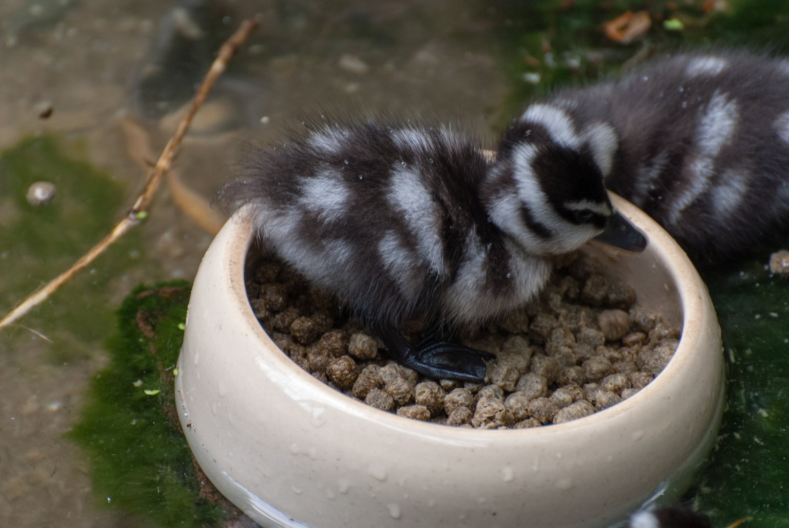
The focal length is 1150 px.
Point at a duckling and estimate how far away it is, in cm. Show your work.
Position in the image: (432, 220)
Opposite edges: (230, 207), (631, 226)
Size in the image = sqrt((631 - 230)^2 + (226 - 207)^2) = 401 px
Physical size: about 10.3 cm
Depth = focal length * physical size / size in the image = 1150 * 10.3 / 401 = 29.5 cm
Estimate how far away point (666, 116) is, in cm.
34.9
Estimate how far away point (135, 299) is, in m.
0.34
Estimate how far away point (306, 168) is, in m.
0.29
